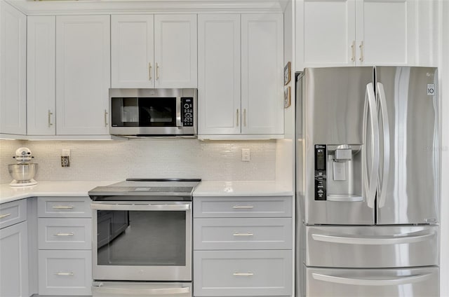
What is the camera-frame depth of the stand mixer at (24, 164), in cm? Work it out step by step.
Edge pixels: (22, 147), (22, 186)
Actual size parallel to the image plane: about 33.5 cm
Apparent size = 186 - 147 = 39 px
Focal length: about 270 px
Distance = focal length * actual size / apparent size = 270 * 33.5 / 39 = 231.9 cm
